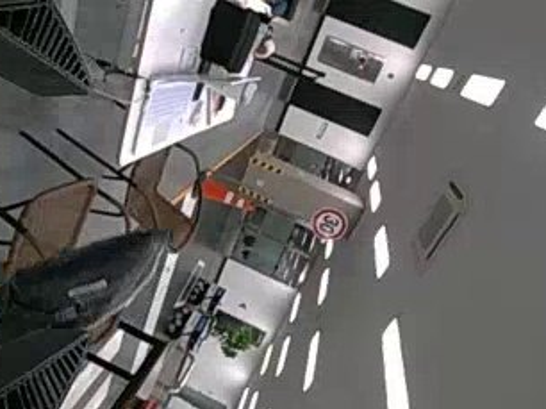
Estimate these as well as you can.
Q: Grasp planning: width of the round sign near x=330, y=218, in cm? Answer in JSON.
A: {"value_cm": 45.0}
